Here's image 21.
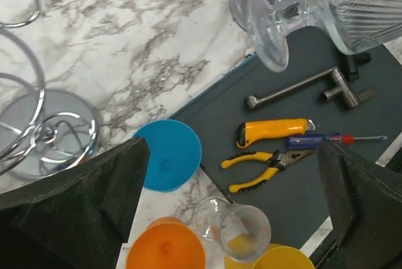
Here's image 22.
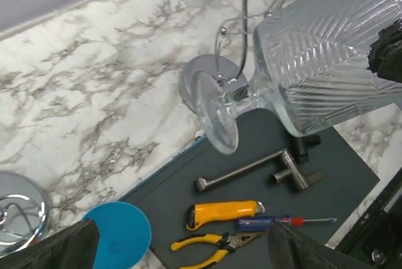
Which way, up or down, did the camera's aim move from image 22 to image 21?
down
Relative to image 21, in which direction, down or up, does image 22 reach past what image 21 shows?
up
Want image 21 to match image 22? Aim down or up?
up
